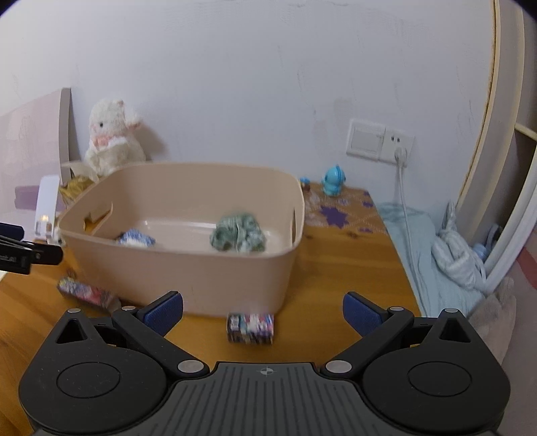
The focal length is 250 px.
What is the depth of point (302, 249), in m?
0.41
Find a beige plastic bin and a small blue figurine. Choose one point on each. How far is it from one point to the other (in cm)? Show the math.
Beige plastic bin: at (176, 203), depth ~ 40.7 cm
Small blue figurine: at (332, 180), depth ~ 55.0 cm
Difference in the image plane ~ 31.2 cm
Depth difference = 55.0 - 40.7 = 14.3 cm
Distance = sqrt(difference in the image plane**2 + depth difference**2) = sqrt(31.2**2 + 14.3**2) = 34.3 cm
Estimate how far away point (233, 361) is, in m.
0.25
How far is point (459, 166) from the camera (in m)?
0.55
